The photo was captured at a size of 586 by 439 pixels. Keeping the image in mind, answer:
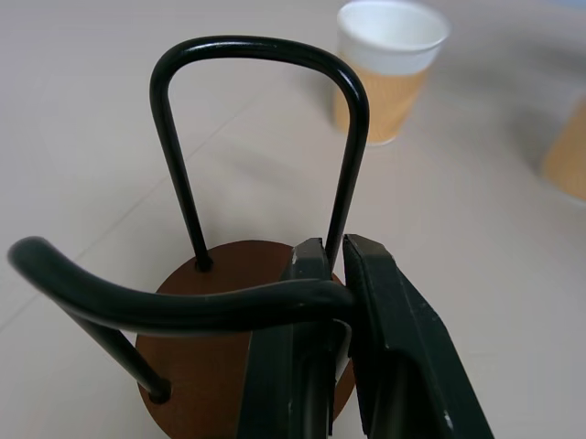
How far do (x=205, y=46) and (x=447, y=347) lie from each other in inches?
3.33

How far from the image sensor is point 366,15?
0.263 metres

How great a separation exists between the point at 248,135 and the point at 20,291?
0.181m

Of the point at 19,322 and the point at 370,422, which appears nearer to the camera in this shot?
the point at 370,422

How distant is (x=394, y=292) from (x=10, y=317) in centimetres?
21.3

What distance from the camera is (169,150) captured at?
0.108 meters

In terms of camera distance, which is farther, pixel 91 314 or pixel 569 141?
pixel 569 141

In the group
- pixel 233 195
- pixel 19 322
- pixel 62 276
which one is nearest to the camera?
pixel 62 276

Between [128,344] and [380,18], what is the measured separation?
0.273m

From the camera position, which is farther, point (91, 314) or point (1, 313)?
point (1, 313)

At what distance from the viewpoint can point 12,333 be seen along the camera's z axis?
0.609 ft

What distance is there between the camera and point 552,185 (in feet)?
0.894

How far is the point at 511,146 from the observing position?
0.298 meters

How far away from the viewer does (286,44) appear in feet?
0.283

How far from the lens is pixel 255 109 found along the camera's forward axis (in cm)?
30.8

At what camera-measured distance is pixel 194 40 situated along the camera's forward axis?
89 mm

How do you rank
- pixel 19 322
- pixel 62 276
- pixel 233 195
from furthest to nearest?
1. pixel 233 195
2. pixel 19 322
3. pixel 62 276

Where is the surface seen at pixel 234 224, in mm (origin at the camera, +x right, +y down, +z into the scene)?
(-37, 2, 227)

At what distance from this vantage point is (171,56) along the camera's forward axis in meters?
0.091

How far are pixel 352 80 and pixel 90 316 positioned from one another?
0.239ft

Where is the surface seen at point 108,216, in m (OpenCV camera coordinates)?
(-0.118, -0.003, 0.230)

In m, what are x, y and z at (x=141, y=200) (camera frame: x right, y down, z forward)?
(-0.101, -0.013, 0.238)

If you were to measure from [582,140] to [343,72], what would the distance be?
9.48 inches
